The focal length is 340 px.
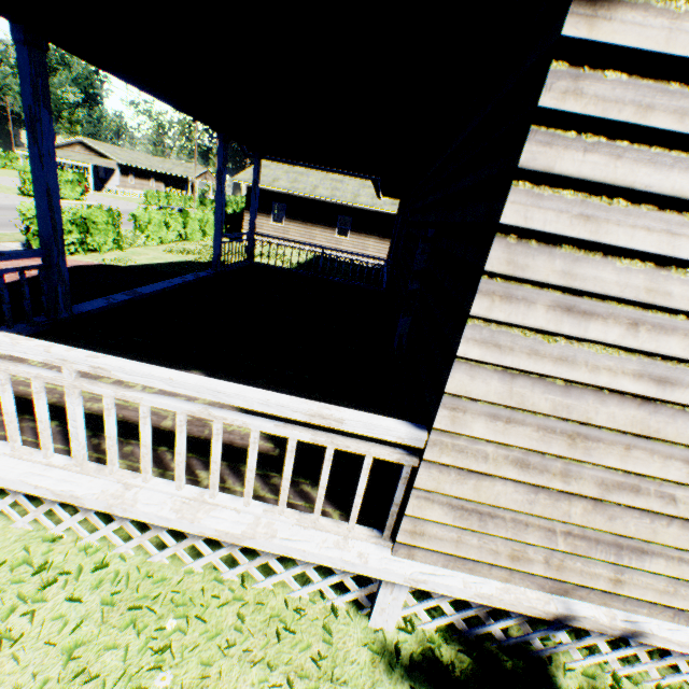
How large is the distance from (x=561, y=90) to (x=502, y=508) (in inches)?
88.6

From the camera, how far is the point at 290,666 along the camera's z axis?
2.39 m

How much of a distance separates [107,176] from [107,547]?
61787mm

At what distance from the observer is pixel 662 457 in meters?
1.96

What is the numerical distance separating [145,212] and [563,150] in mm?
22409

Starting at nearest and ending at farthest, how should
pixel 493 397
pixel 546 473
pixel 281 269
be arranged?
pixel 493 397 → pixel 546 473 → pixel 281 269

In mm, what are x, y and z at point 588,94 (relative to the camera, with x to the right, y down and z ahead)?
(1026, -1054, 1450)

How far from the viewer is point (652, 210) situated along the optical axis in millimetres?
1564

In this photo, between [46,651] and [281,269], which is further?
[281,269]

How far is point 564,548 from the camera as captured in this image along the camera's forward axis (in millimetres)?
2252

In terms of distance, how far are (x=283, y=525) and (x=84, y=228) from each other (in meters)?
17.5

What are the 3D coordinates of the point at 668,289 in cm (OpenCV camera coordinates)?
(156, -27, 167)

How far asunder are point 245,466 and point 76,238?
53.2ft

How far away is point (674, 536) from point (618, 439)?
0.83 meters

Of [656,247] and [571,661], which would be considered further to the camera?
[571,661]

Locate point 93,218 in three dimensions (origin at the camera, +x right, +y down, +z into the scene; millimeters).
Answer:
(-10883, -5476, 14914)

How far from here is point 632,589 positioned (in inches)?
90.7

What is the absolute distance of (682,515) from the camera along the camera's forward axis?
2072 millimetres

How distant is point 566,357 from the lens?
1.83 metres

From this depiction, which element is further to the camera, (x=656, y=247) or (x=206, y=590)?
(x=206, y=590)

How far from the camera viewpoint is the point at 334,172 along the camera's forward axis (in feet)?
36.9

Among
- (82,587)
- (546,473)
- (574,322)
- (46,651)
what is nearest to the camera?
(574,322)

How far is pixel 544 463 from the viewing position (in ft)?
6.75
